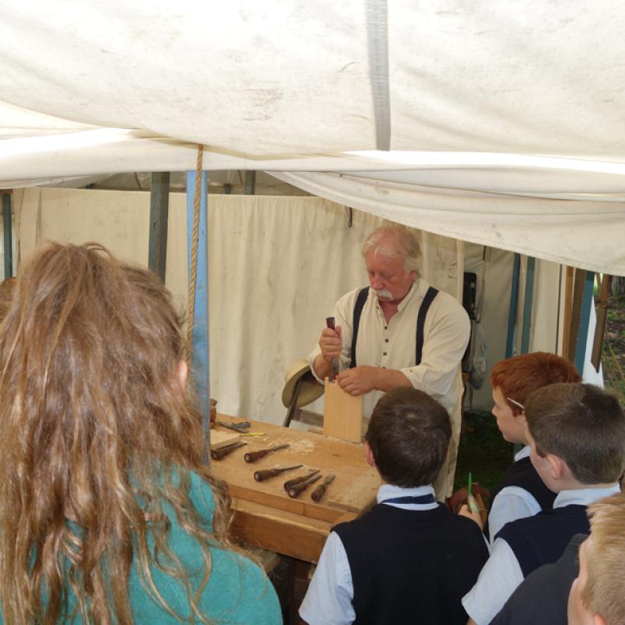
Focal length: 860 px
<question>What depth would a depth sensor at the camera report for the man with white hair near <398, 335>, in metres?</question>
<answer>3.41 m</answer>
<question>Guess how far the child wearing glasses near <513, 430> is from the lens. Use metres.</question>
<answer>2.48 m</answer>
